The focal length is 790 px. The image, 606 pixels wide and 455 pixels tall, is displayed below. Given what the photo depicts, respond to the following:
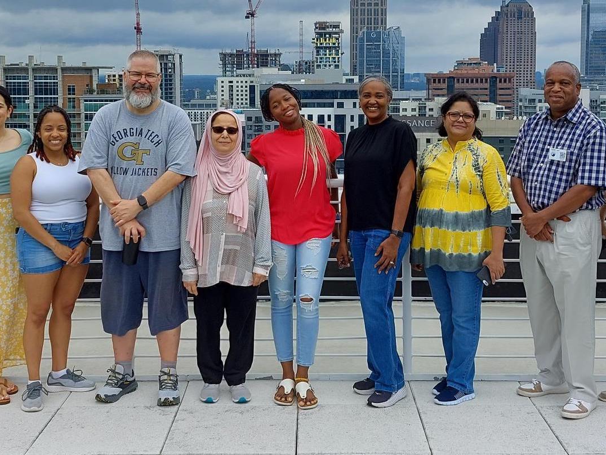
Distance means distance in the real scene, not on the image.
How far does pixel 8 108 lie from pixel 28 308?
88 cm

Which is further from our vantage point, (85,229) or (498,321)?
(498,321)

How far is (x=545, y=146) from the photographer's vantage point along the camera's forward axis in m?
3.21

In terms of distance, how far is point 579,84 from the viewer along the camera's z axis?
3164 mm

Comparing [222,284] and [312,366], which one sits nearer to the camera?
[222,284]

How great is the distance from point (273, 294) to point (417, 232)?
0.67 m

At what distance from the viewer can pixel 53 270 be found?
3404mm

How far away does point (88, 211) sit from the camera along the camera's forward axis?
3.49m

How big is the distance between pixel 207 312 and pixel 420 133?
55.2 metres

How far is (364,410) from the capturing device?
334cm

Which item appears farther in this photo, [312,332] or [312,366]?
[312,366]

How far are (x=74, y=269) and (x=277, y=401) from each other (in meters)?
1.05

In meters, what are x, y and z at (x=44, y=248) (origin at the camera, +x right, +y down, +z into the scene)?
(-1.09, 0.09, 3.37)

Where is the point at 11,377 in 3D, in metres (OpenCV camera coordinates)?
(-1.37, 0.70, 3.75)

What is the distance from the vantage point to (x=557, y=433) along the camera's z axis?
3077 mm

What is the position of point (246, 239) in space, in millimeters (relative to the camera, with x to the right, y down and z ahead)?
(-232, 49, 3293)

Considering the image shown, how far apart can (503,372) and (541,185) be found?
1.36 m

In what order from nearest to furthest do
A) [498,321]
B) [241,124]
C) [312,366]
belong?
1. [241,124]
2. [312,366]
3. [498,321]

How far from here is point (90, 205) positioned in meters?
3.49

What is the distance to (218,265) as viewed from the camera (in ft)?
10.7

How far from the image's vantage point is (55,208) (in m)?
3.37

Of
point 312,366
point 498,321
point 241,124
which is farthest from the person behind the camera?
point 498,321

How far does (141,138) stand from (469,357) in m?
1.66
